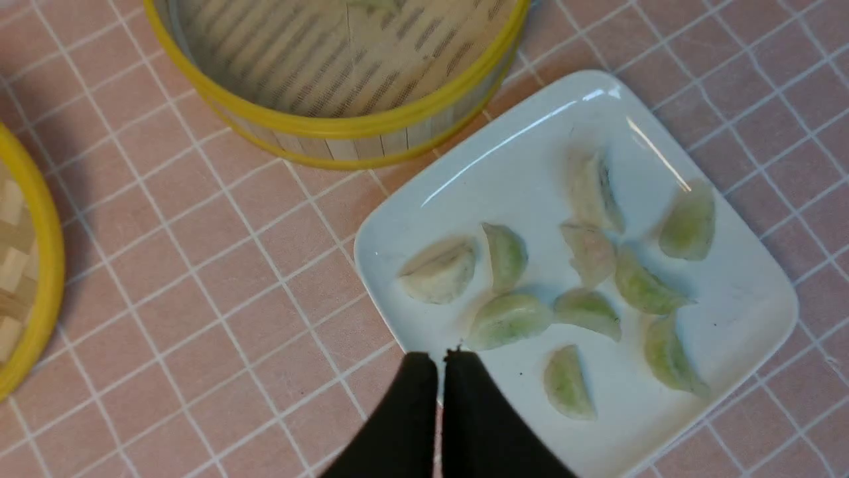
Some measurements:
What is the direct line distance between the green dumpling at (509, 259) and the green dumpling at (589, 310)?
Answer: Roughly 2.5 in.
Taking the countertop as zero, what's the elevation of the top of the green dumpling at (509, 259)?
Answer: Roughly 0.8 in.
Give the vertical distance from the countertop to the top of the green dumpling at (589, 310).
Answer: Roughly 0.7 in.
